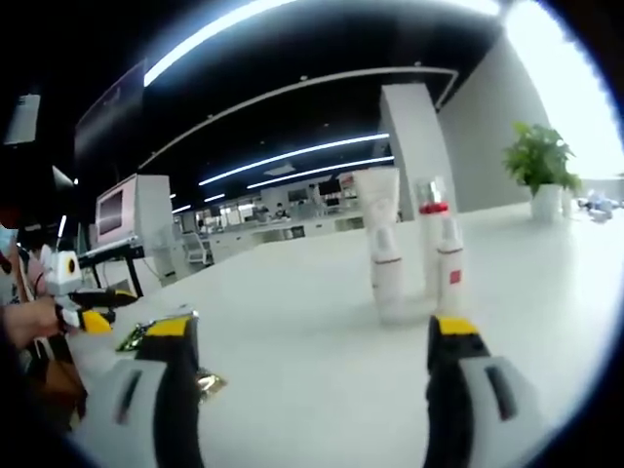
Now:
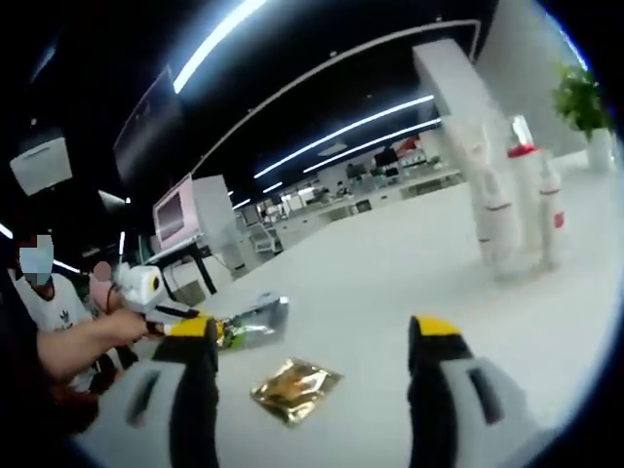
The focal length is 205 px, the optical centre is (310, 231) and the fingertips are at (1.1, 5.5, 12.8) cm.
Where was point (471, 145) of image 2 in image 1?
[376, 201]
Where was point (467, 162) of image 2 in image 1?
[369, 216]
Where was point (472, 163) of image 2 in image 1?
[372, 218]
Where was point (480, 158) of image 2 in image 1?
[381, 214]
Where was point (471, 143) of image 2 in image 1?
[377, 199]
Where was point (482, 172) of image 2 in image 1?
[377, 228]
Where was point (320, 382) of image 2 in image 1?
[209, 384]
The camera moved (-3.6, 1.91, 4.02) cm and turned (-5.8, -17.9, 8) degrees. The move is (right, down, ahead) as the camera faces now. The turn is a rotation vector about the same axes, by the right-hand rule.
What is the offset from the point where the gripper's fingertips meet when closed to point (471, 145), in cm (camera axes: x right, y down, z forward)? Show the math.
Match in image 1: (376, 201)
Lens distortion: too large to triangulate
Depth ≈ 15.9 cm
Right of the camera ≈ 17.7 cm
Down from the camera ≈ -9.4 cm
Offset = (right, down, depth) - fingertips = (17.7, -9.4, 15.9) - (1.1, 5.5, 12.8) = (16.6, -14.9, 3.1) cm
Between the fingers? no
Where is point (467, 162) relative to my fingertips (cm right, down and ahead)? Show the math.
Match in image 1: (369, 216)
Lens distortion: too large to triangulate
Depth ≈ 16.8 cm
Right of the camera ≈ 17.3 cm
Down from the camera ≈ -7.6 cm
Offset = (right, down, depth) - fingertips = (17.3, -7.6, 16.8) - (1.1, 5.5, 12.8) = (16.2, -13.1, 4.0) cm
Between the fingers? no
